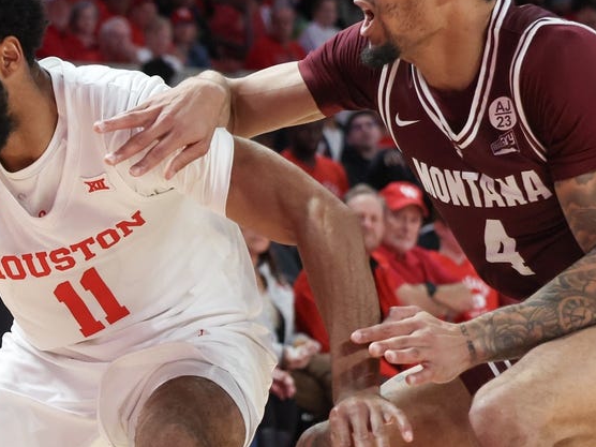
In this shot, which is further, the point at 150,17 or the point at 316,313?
the point at 150,17

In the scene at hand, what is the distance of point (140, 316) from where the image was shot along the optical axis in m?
7.13

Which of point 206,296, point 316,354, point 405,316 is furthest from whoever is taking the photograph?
point 316,354

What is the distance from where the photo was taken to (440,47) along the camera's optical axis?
6.87 m

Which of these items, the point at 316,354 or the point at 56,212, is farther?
the point at 316,354

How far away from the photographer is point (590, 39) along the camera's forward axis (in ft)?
21.7

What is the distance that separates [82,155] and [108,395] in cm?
57

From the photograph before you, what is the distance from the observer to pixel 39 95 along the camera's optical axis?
7085 mm

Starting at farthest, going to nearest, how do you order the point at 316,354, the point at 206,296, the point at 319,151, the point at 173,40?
the point at 173,40
the point at 319,151
the point at 316,354
the point at 206,296

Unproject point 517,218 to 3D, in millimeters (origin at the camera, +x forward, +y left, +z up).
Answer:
(6931, -512, 12)

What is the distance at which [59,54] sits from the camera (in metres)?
21.2

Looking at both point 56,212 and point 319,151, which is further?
point 319,151

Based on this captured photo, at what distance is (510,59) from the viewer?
668cm

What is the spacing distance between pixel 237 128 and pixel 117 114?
0.58 m

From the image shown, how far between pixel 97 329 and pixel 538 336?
1.37 metres

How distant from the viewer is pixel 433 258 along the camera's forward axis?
15.8m

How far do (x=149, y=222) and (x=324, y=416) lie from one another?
7.87 meters

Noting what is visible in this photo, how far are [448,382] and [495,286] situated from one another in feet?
1.89

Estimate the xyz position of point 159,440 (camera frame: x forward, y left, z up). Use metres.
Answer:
(6.35, 0.30, -0.47)

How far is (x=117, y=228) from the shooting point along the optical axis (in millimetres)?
7020

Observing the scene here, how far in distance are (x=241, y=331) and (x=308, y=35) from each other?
1881 centimetres

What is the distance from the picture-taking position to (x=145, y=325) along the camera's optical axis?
7.09 m

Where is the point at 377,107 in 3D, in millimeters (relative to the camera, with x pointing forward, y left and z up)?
(7491, -202, 293)
